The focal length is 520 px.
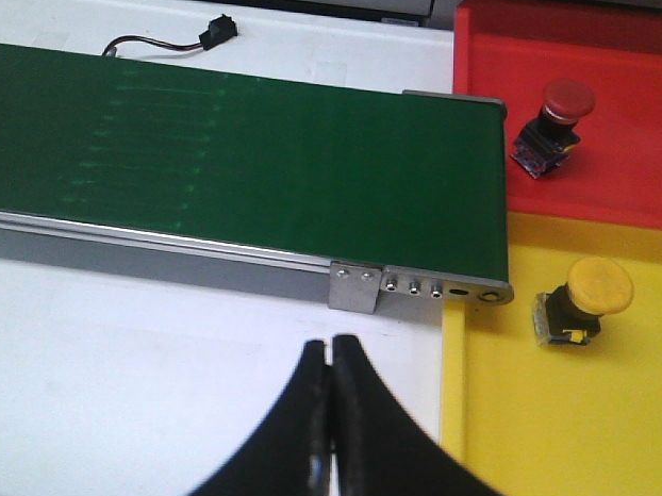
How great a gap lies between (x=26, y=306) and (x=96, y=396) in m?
0.09

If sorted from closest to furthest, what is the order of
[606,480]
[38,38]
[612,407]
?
1. [606,480]
2. [612,407]
3. [38,38]

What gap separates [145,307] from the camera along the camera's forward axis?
387 millimetres

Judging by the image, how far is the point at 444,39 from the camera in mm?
534

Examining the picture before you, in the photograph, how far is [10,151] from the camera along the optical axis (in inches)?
14.42

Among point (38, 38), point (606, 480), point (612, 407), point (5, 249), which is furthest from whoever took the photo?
point (38, 38)

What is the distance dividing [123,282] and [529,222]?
310 mm

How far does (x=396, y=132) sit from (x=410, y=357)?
161 millimetres

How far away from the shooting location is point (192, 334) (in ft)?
1.24

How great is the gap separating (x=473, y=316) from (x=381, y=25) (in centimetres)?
33.3

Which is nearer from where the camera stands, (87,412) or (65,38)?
(87,412)

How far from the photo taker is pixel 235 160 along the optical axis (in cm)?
36.4

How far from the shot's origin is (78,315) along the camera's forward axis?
384 mm

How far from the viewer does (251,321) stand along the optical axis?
0.38 meters

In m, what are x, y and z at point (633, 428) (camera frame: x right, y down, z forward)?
(0.194, 0.116, 0.339)

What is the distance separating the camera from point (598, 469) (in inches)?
12.85

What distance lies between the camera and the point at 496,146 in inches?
14.66

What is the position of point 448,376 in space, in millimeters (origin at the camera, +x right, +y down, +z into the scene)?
(74, 81, 332)

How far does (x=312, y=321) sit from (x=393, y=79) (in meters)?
0.26

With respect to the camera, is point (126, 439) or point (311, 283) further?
point (311, 283)

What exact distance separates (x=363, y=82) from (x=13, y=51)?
0.976 ft

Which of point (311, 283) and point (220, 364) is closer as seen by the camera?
point (220, 364)

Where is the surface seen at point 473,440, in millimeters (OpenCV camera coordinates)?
(90, 122, 336)
